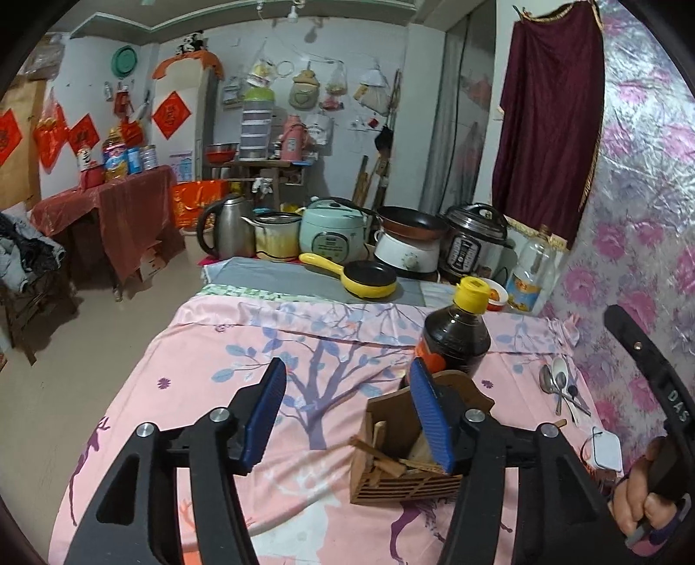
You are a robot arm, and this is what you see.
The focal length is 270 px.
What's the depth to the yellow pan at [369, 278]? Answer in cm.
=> 70.1 cm
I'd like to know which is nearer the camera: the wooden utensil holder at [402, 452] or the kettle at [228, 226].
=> the wooden utensil holder
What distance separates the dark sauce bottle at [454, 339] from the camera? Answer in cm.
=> 23.9 cm
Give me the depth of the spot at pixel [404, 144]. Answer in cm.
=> 188.4 cm
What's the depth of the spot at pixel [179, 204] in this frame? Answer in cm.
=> 156.7 cm
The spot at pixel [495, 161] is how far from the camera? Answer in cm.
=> 87.1 cm
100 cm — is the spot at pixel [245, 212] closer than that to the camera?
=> yes
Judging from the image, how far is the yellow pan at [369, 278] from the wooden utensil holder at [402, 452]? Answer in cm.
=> 48.8 cm
